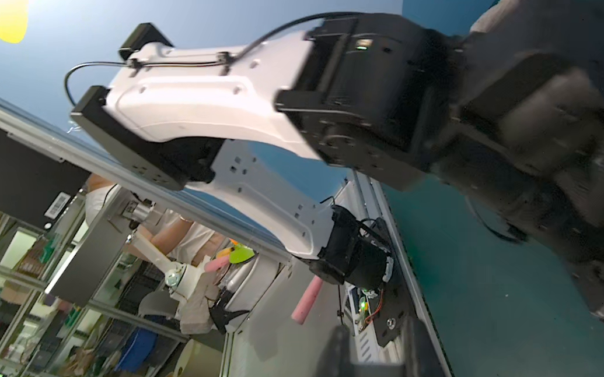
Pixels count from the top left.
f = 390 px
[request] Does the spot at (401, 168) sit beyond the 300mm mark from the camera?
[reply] no
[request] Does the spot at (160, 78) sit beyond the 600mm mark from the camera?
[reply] no
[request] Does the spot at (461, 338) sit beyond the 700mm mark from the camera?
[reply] no
